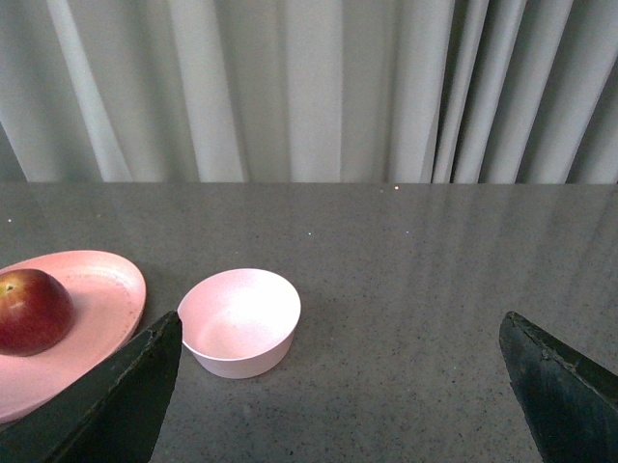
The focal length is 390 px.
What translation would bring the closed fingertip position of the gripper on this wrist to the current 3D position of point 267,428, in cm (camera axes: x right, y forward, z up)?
(-4.3, 22.1, -14.0)

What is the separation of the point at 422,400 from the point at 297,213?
36.7cm

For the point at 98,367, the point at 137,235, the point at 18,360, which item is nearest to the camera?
the point at 98,367

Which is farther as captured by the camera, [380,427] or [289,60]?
[289,60]

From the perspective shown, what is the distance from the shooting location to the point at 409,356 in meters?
0.384

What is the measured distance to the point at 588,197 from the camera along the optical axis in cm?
68.2

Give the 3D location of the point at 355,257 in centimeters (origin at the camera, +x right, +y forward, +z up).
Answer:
(6.4, 52.8, -2.9)

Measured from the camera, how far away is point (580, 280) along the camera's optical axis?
1.589ft

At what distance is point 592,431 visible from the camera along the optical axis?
72 millimetres

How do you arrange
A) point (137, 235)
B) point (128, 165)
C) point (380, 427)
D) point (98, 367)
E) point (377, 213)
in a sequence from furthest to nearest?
point (128, 165)
point (377, 213)
point (137, 235)
point (380, 427)
point (98, 367)

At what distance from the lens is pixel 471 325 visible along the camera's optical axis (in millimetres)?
419

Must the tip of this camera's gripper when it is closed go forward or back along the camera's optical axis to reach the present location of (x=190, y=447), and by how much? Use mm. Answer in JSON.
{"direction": "forward", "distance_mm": 209}

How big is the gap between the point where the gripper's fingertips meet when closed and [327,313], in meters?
0.341

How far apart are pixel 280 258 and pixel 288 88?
0.970 feet

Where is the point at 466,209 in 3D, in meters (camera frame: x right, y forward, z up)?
(0.264, 0.643, 0.044)

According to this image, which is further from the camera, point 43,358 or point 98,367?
point 43,358

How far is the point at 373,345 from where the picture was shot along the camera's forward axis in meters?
0.396

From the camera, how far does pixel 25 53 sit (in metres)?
0.637

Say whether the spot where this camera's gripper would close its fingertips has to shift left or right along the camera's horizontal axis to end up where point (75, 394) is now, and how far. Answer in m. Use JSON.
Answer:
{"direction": "left", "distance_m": 0.050}

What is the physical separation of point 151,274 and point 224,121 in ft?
1.005

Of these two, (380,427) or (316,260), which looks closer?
(380,427)

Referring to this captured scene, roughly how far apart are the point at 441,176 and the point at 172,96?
50.2cm

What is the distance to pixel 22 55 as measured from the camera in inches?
25.05

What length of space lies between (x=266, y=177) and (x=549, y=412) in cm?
69.8

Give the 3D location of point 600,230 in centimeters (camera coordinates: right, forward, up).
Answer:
(44.6, 58.4, 0.9)

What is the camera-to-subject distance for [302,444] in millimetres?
310

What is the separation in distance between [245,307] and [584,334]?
368 mm
